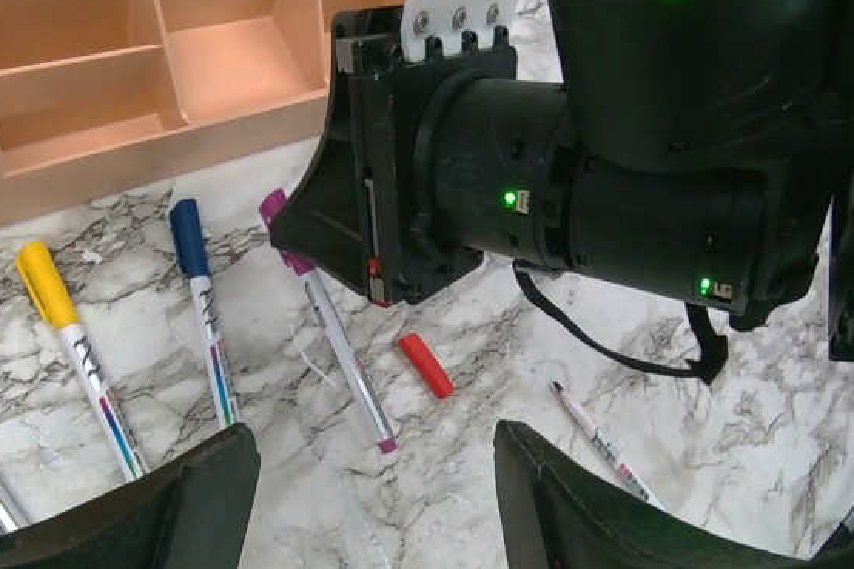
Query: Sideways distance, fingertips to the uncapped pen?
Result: Right: 133 mm.
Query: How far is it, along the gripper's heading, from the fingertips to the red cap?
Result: 135 mm.
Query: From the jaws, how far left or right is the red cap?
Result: Right: 21 mm.
